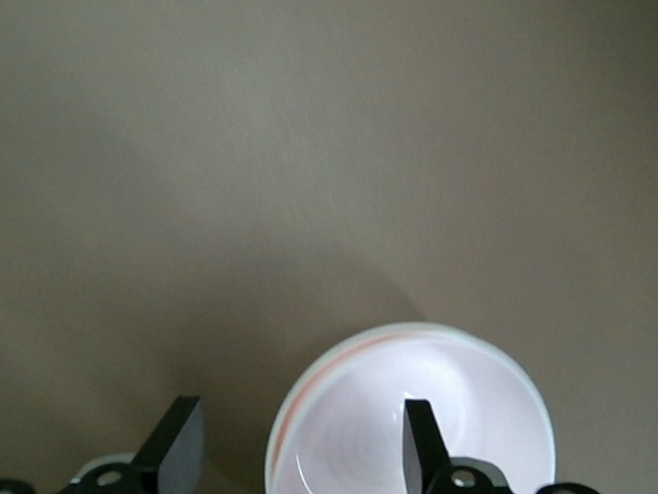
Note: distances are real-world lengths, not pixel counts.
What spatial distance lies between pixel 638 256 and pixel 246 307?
20.1 centimetres

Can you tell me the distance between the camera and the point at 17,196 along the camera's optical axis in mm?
251

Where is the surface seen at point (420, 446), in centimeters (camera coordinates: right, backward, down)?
(2.2, -13.0, 4.6)

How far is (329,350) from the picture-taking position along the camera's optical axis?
0.269m

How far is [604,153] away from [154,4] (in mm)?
234

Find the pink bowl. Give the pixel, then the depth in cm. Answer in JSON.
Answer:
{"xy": [476, 416], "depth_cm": 25.7}

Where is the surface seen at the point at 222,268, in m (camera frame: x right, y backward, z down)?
(-0.050, -0.262, 0.010)

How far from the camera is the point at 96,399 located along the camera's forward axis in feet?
0.854

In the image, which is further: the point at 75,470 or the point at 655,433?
the point at 655,433

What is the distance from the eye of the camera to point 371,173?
26.6 centimetres

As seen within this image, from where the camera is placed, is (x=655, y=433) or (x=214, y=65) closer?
(x=214, y=65)

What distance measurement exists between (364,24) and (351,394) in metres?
0.175

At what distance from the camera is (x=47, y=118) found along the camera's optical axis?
25.0cm

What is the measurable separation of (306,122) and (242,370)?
12.3 cm

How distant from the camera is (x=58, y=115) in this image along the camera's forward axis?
0.251 m

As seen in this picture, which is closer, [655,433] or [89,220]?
[89,220]

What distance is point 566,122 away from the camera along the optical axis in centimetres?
27.3

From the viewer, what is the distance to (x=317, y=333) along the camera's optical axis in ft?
0.881
